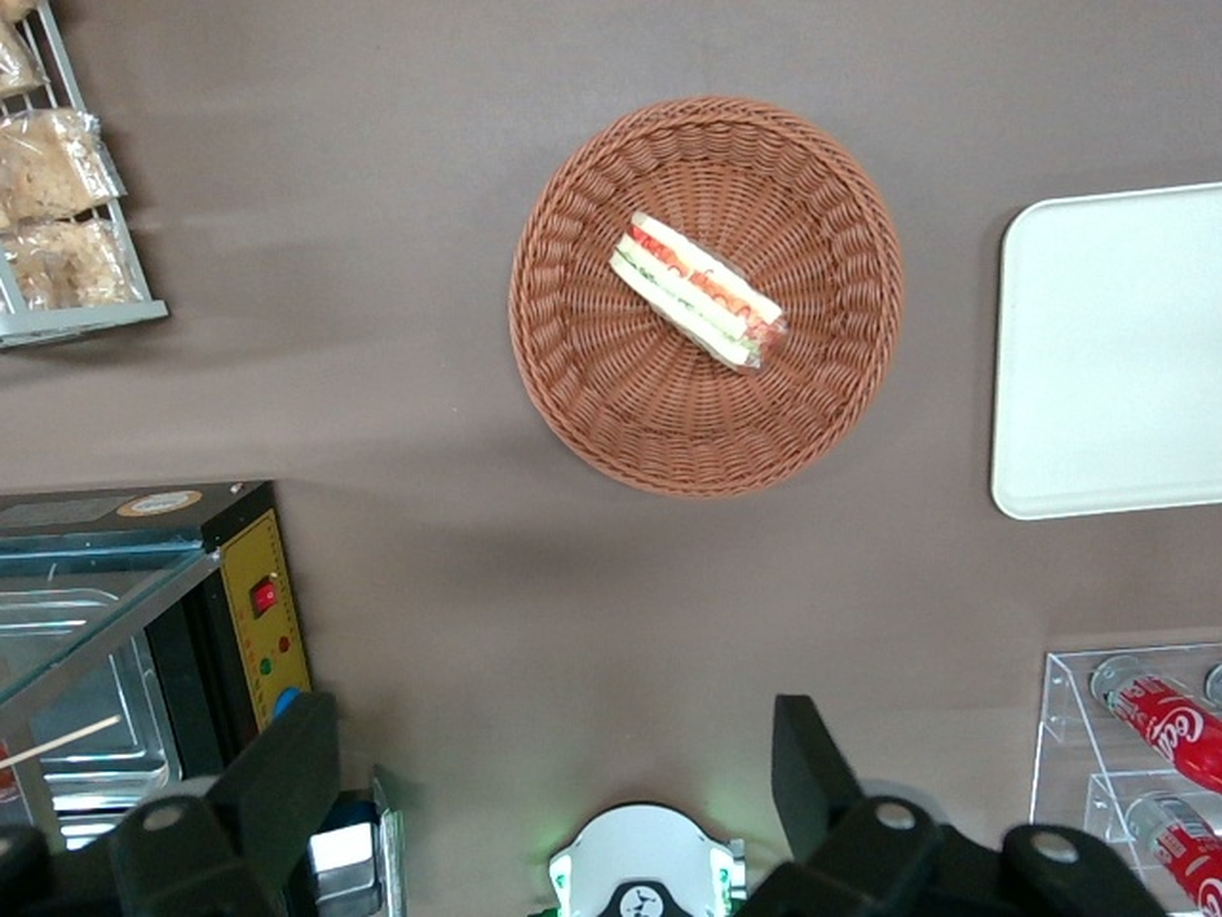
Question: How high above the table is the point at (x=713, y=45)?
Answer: Its height is 0.0 centimeters.

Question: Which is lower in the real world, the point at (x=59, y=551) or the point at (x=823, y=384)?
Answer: The point at (x=823, y=384) is lower.

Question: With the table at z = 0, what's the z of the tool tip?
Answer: I'd estimate 47.8 centimeters.

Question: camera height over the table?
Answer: The camera is at 62.0 centimeters.

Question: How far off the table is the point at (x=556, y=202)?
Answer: It's 5.7 centimeters up.

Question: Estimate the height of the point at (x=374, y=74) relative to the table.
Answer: Its height is 0.0 centimeters.

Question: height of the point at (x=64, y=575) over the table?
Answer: Its height is 13.4 centimeters.

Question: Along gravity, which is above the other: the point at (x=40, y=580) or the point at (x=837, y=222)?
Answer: The point at (x=40, y=580) is higher.

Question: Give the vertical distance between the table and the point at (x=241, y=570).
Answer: It's 8.6 centimeters up.

